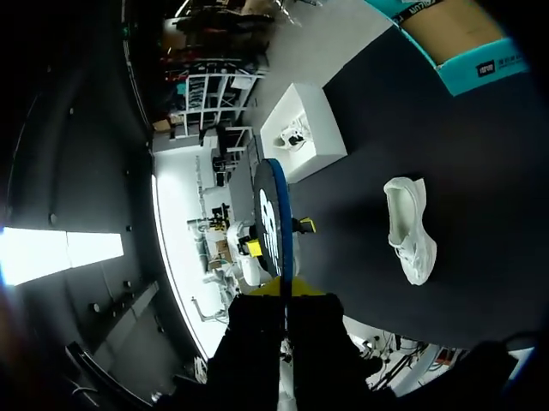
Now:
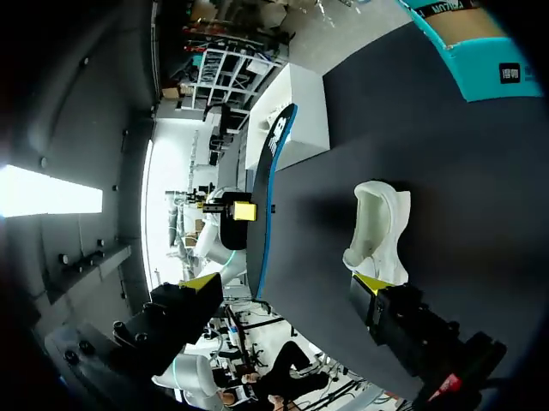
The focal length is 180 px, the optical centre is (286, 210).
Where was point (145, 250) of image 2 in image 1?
[172, 281]
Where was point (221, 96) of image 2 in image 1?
[212, 117]
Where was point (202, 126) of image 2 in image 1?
[201, 151]
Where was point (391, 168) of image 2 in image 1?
[405, 162]
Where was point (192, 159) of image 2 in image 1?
[199, 185]
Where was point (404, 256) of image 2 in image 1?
[428, 229]
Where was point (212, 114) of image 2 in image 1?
[208, 137]
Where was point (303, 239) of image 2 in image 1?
[340, 236]
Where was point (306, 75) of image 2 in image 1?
[311, 92]
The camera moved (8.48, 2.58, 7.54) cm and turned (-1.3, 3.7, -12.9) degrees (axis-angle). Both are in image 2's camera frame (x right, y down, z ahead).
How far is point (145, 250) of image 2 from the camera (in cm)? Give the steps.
Same point in image 1: (172, 281)
Lens distortion: too large to triangulate
Depth by eye ≈ 353.0 cm
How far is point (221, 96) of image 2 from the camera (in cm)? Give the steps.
Same point in image 1: (212, 117)
Lens distortion: too large to triangulate
Depth by eye ≈ 384.2 cm
